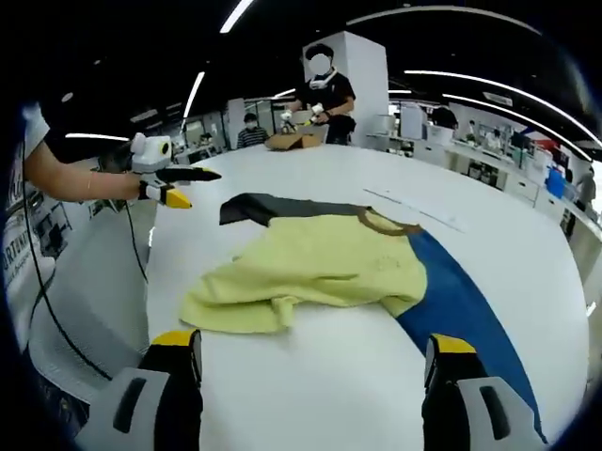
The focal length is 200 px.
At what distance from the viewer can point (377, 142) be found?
107.73 inches

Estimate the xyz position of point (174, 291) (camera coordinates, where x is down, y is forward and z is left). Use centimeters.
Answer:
(8.0, 26.4, 22.0)

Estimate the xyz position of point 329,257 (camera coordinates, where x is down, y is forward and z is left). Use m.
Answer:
(0.023, 0.303, -0.030)

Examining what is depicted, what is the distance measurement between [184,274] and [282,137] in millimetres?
1233

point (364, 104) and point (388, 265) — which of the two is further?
point (364, 104)

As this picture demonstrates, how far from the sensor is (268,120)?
5.123 m

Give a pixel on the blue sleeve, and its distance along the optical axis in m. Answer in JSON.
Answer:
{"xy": [470, 310], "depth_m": 0.187}

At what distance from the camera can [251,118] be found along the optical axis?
2.446m

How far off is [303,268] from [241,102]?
634.9 cm

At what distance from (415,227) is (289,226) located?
244 millimetres

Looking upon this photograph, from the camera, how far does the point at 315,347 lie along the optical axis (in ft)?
0.625

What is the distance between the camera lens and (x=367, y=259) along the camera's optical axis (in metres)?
0.290

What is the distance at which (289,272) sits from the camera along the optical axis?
0.776ft

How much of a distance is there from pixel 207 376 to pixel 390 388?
7.39 inches

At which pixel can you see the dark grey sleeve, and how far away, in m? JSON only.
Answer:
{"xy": [283, 208], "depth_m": 0.456}

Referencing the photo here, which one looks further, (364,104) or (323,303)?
(364,104)

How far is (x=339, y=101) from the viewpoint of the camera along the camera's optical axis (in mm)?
1267

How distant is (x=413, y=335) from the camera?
0.599 ft

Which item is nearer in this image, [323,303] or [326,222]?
[323,303]
